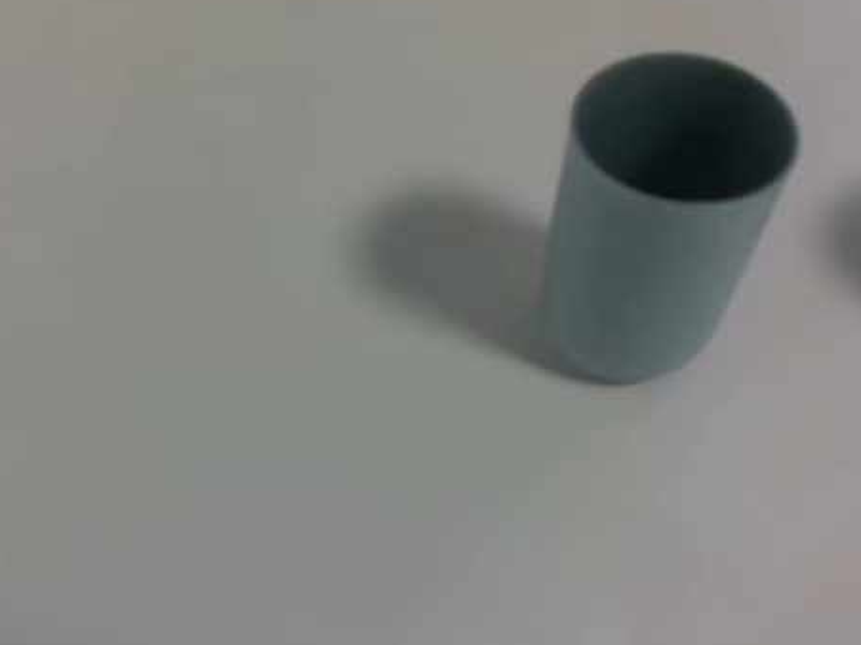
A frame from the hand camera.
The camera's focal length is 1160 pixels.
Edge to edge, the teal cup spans 6.3 centimetres.
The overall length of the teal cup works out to 11.2 centimetres.
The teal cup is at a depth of 38.9 centimetres.
